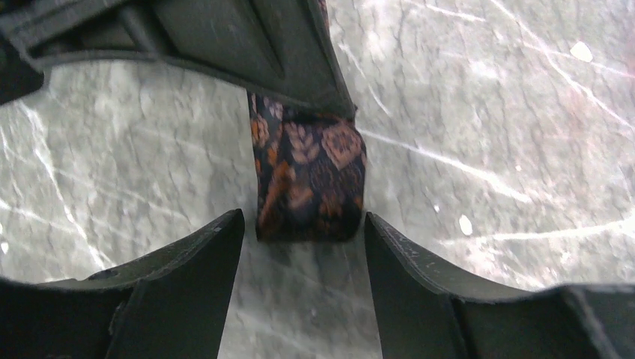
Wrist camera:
The camera is separated from the point at <409, 301> by 3.1 inches.
Of the point at <165, 20> and the point at <416, 188>, the camera is closer to the point at <165, 20>.
By my estimate, the point at <557, 65> is 6.3 inches from the camera.
The vector from the point at <557, 65> to the point at <409, 301> has a length of 6.1 inches.
Looking through the camera, the point at <503, 233> is about 5.9 inches away.
Relative to the camera, the point at <451, 14> sits at a depth of 6.6 inches.
